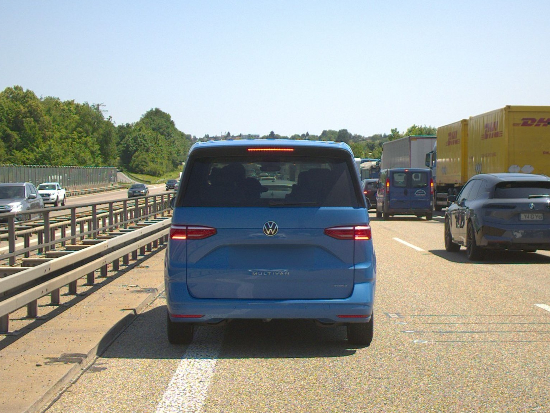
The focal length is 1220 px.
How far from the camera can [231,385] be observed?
9.13 metres

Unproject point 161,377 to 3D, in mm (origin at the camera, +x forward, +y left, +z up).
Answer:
(9529, 878, -1319)

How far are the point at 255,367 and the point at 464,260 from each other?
569 inches

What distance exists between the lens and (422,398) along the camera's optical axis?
8.65 meters

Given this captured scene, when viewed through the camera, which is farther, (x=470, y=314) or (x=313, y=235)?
(x=470, y=314)

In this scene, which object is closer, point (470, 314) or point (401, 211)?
point (470, 314)

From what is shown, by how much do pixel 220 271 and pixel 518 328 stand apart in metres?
3.96

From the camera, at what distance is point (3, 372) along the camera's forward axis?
9.20 metres

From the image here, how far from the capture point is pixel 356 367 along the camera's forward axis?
10087 millimetres

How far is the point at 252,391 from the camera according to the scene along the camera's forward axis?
900cm

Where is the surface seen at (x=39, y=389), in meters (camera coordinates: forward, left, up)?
(8.52, 1.64, -1.26)

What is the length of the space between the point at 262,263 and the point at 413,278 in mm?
9362

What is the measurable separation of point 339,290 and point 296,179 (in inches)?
39.6

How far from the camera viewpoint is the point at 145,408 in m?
8.32

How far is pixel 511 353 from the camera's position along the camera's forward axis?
11.0 m

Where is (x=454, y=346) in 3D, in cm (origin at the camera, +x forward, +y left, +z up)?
(1130, -166, -129)

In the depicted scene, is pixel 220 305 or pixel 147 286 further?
pixel 147 286

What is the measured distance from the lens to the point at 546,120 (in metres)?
41.8

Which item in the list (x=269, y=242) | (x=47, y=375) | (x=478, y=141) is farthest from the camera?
(x=478, y=141)

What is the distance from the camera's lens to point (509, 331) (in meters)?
12.6

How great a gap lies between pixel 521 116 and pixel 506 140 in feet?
5.89

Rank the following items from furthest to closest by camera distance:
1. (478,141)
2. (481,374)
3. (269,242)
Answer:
(478,141), (269,242), (481,374)

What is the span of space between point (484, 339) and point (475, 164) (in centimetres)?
3929
